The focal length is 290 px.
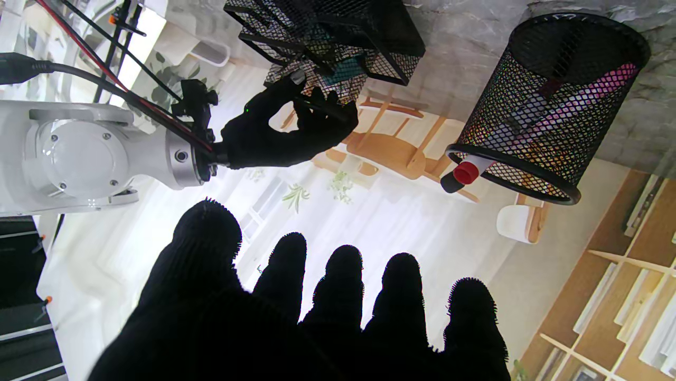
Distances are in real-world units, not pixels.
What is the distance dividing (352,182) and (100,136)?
36.7 centimetres

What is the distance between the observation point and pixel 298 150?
0.32 m

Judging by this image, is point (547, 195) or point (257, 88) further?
point (257, 88)

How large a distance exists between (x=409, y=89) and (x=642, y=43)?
287mm

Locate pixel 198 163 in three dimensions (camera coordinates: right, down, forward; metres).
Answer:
(-0.141, -0.033, 0.309)

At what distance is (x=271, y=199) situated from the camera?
2.137ft

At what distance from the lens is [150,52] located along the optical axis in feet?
3.38

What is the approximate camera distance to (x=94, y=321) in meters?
0.85

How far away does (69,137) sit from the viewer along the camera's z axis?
26.6cm

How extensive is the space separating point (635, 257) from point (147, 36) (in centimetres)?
139.8

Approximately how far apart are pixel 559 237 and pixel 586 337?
110 mm

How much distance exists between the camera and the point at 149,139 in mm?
290

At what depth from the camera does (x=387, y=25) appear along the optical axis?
25.2 centimetres

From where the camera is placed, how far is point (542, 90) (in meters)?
0.19

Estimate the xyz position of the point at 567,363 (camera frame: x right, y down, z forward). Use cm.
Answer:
(25.3, 18.0, 30.3)

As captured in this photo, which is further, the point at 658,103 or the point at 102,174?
the point at 102,174

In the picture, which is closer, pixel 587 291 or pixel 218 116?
pixel 587 291

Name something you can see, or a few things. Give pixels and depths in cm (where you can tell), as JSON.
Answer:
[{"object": "round black wire-mesh pen cup", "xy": [549, 106]}, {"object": "red cap", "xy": [464, 173], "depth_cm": 18.6}, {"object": "pink pen", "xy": [575, 101], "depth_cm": 17.7}]
